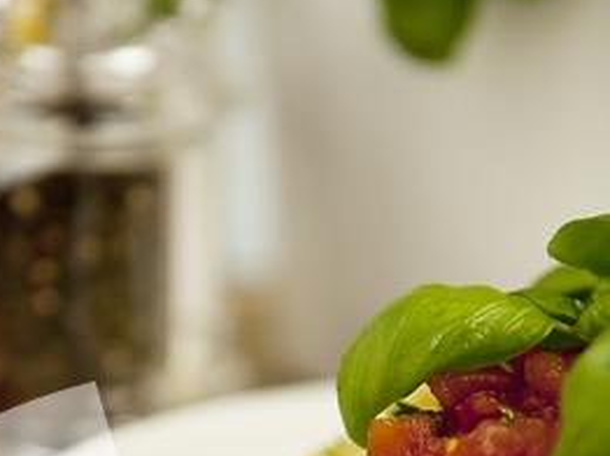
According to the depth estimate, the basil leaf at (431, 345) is 57.4cm from the camera.
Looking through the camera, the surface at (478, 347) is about 57.0cm away.
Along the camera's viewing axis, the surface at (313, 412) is 74.9cm out.
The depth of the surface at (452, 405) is 59.4cm.
